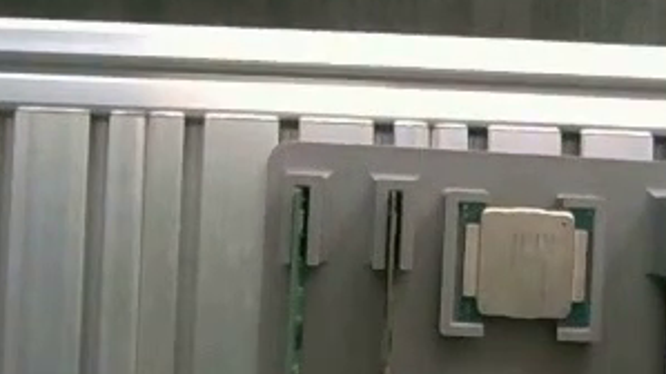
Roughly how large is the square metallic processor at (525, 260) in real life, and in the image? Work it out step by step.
Real span ≈ 4.2 cm
Edges: (523, 318), (528, 211)
Span in pixels = √((528 − 523)² + (318 − 211)²) = 107 px
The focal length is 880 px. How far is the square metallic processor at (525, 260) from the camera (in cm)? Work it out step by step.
Distance = focal length × real span / span in pixels = 880 × 4.2 / 107 = 34.5 cm
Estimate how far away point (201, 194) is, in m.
0.365
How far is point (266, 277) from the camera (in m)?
0.362
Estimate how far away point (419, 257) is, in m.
0.359
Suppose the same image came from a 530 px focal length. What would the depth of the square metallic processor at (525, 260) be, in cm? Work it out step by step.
Distance = focal length × real span / span in pixels = 530 × 4.2 / 107 = 20.8 cm
